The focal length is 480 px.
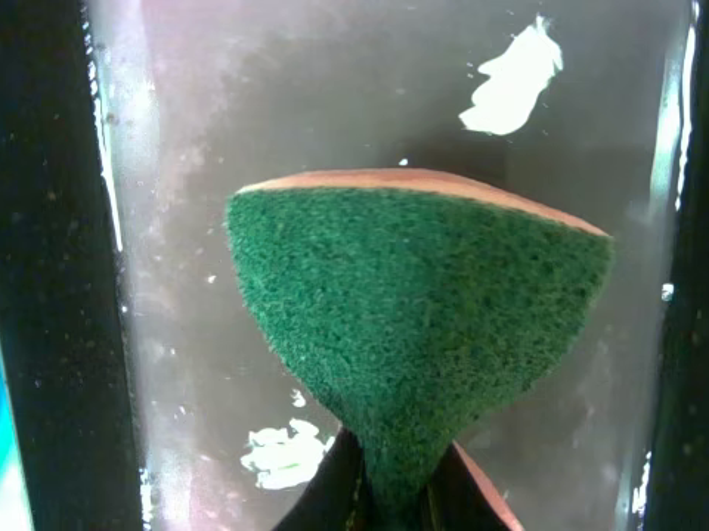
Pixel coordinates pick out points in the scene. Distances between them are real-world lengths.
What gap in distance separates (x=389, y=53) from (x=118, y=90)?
0.083m

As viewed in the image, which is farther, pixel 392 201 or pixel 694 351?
pixel 694 351

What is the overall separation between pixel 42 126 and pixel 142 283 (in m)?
0.054

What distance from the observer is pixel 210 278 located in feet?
0.518

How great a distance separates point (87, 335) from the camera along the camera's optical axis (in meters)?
0.156

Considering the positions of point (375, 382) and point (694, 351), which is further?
point (694, 351)

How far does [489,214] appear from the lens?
67 mm

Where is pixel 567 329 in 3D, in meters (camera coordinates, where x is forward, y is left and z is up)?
(0.070, -0.032, -0.010)

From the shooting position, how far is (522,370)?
2.78 inches

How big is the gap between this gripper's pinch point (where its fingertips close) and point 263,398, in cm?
7.9

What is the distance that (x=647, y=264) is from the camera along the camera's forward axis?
0.130m

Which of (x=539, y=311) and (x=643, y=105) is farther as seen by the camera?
(x=643, y=105)

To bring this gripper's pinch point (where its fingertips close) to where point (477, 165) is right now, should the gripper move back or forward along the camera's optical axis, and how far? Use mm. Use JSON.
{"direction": "forward", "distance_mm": 39}

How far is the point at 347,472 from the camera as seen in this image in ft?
0.234

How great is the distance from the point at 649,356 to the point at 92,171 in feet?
0.584

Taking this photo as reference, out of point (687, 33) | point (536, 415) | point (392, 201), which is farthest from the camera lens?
point (536, 415)

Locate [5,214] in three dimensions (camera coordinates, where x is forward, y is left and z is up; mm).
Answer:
(131, 90, 13)

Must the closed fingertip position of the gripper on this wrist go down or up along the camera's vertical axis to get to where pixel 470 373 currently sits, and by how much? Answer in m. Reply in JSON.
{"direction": "up", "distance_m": 0.018}

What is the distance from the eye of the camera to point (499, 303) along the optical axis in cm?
6.8

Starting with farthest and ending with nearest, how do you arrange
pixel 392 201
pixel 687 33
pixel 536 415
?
1. pixel 536 415
2. pixel 687 33
3. pixel 392 201

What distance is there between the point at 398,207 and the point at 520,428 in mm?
110

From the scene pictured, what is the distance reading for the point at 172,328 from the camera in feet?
0.540

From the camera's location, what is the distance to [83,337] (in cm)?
15.4

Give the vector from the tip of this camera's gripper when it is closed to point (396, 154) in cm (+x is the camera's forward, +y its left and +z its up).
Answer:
(4.3, -0.5, 6.7)

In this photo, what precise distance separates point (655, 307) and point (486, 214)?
3.79 inches

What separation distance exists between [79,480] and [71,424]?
0.062 ft

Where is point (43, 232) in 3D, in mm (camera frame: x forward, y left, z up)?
(141, 87, 9)
